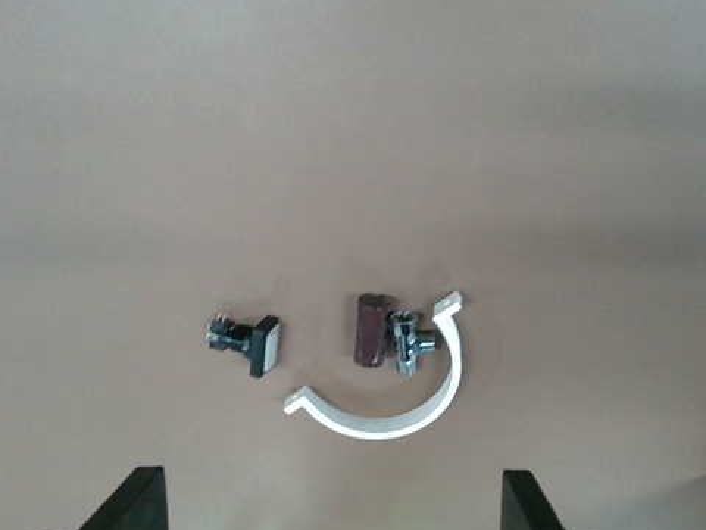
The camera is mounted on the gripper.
From this vantage point, how far off is the spot at pixel (269, 172) in millimetres?

482

Depth to the spot at pixel (87, 443), please. I need it in millimetres.

612

Estimate how far from the lens the white curved clip seen at (375, 429) is. I need it in millimetres.

547

How far does the camera sit from the black cap seen at (246, 343) in millimetres?

516

